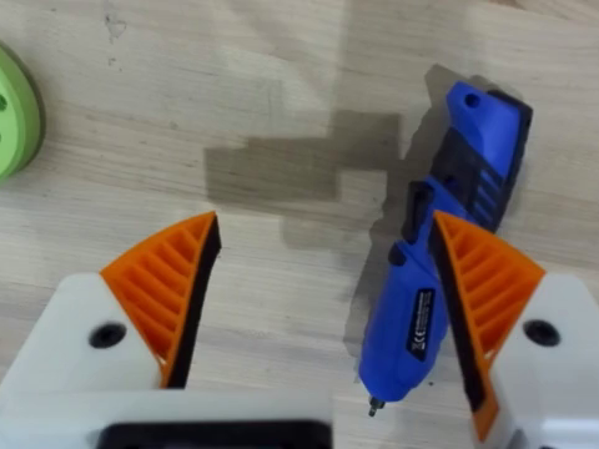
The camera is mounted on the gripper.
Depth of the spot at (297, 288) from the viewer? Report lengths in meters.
0.308 meters.
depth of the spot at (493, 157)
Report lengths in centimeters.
22.1 centimeters.
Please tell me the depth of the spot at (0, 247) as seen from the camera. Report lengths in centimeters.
30.0 centimeters.
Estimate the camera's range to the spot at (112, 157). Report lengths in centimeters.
27.1 centimeters.
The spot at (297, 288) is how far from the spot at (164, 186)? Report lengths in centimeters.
10.8 centimeters.
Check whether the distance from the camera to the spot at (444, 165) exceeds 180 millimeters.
Yes.
